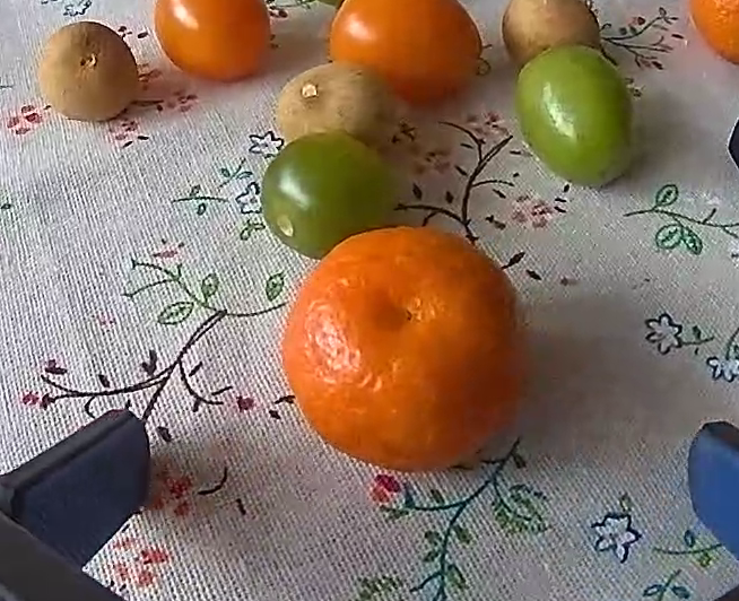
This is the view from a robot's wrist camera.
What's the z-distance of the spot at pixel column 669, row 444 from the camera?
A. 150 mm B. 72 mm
A.
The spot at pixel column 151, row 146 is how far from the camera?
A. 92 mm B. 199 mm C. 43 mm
B.
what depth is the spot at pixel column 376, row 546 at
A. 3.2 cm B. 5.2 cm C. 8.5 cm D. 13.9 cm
D.
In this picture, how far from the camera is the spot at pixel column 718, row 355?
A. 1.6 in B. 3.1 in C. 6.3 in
C.
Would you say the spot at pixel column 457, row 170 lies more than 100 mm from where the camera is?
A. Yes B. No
A.
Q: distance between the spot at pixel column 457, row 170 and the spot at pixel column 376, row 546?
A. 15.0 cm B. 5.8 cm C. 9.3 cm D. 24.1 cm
C.
